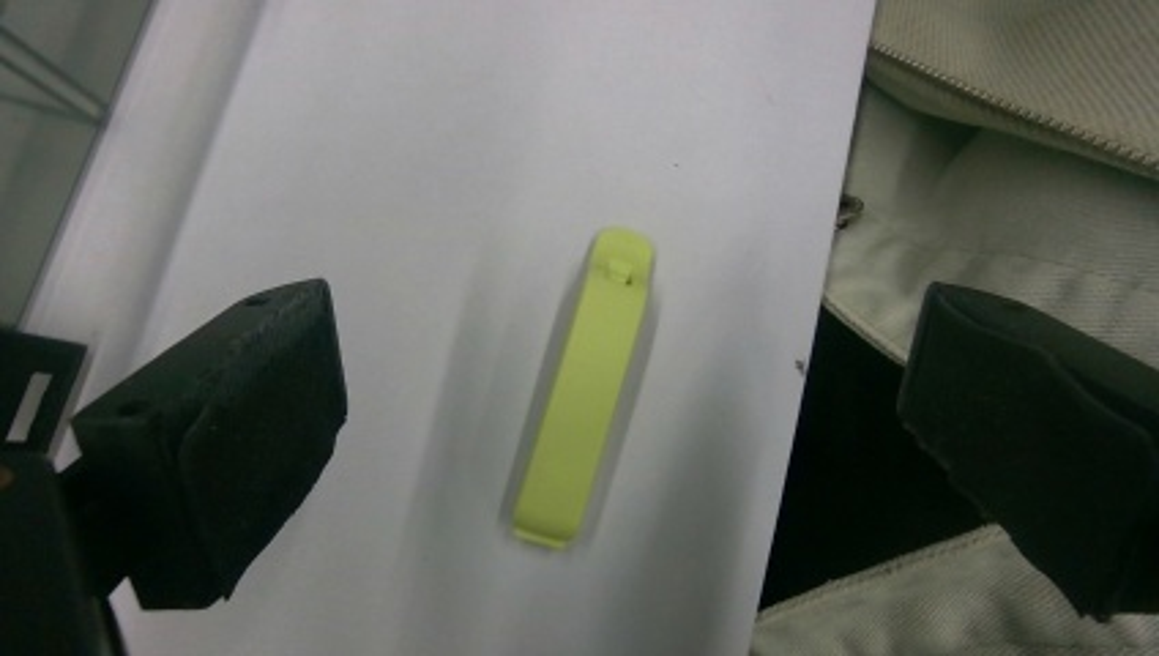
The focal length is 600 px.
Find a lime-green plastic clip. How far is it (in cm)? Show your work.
Position in the image: (616, 277)
Opposite edges: (541, 542), (632, 233)
Apparent size = √((632 − 541)² + (542 − 233)²) = 322 px
True size ≈ 6.7 cm
Depth = focal length × true size ÷ apparent size = 600 × 6.7 ÷ 322 = 12.5 cm
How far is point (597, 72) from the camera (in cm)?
13.9
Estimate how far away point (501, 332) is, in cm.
12.9
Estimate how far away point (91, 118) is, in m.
0.121
